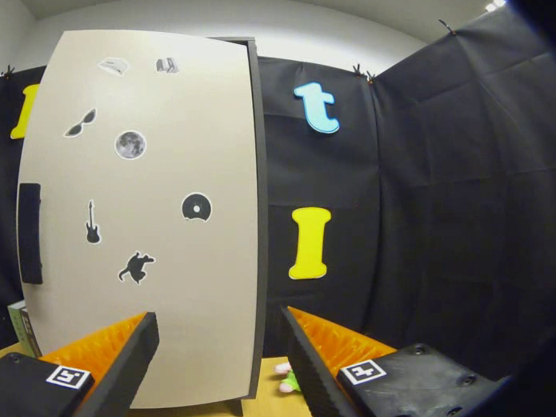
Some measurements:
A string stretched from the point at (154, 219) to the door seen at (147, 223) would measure 1 cm.
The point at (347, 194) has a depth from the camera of 105 cm.
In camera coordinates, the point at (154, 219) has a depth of 33 cm.
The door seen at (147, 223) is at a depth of 33 cm.
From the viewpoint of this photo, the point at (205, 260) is 36 cm away.
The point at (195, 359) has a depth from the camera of 34 cm.
